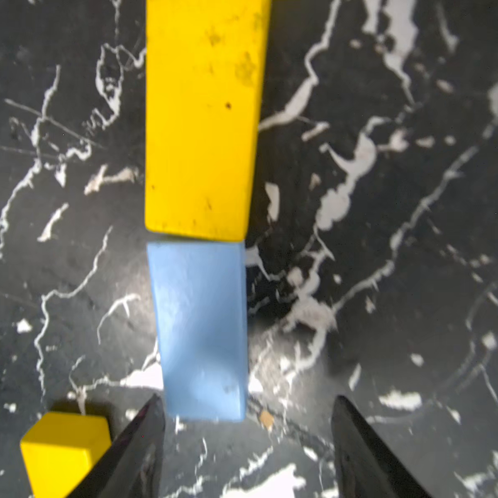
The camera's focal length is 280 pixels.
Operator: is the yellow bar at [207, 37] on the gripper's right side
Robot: no
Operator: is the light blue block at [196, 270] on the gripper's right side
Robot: no
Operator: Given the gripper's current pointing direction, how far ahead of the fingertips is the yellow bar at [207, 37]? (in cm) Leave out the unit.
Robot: 2.0
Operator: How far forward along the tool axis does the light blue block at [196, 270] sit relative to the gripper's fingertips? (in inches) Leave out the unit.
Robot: 0.4
